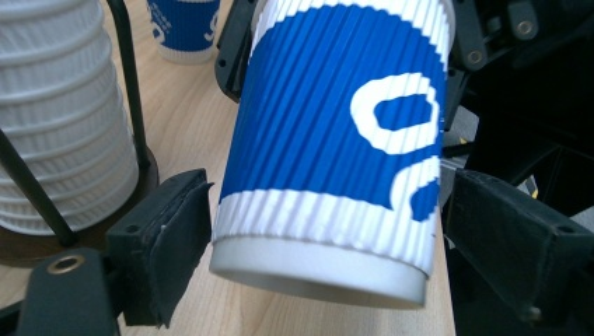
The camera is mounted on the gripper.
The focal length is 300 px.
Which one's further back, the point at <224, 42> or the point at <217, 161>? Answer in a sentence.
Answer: I think the point at <217, 161>.
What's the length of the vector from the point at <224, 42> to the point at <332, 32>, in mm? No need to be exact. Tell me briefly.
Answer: Approximately 60 mm.
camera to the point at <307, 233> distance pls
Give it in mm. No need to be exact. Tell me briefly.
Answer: Somewhere near 63 mm.
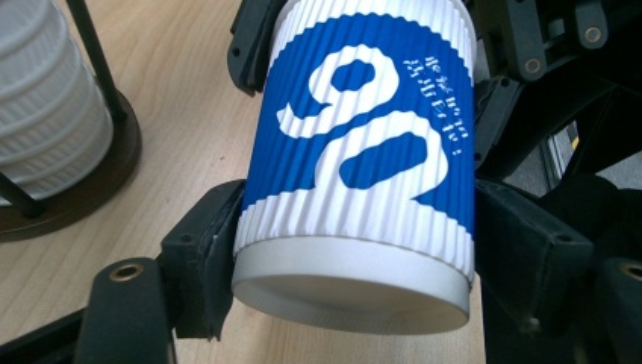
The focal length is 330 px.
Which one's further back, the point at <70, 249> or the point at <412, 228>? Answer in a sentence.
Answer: I think the point at <70, 249>.
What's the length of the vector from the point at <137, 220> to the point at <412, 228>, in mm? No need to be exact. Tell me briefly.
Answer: Approximately 157 mm.
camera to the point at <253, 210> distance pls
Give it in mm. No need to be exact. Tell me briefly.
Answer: Somewhere near 70 mm.
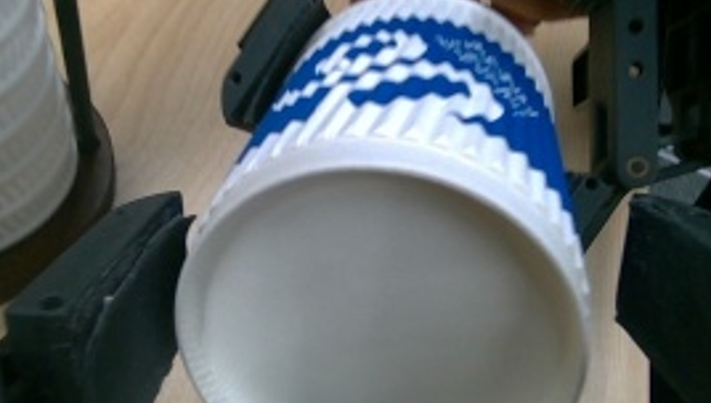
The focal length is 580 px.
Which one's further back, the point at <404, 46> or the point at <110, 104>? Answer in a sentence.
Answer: I think the point at <110, 104>.
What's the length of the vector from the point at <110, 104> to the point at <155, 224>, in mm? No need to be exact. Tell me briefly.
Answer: Approximately 177 mm.
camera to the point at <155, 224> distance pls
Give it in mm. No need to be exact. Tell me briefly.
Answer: Somewhere near 83 mm.
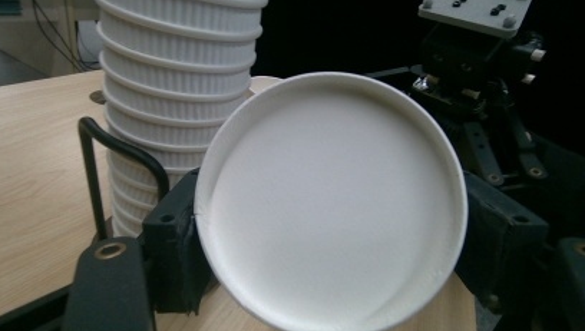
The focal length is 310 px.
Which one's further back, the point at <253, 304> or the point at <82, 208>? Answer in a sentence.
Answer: I think the point at <82, 208>.
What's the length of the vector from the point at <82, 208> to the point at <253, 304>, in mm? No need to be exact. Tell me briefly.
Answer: Approximately 264 mm.
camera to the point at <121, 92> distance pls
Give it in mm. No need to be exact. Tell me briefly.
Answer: Somewhere near 148 mm.
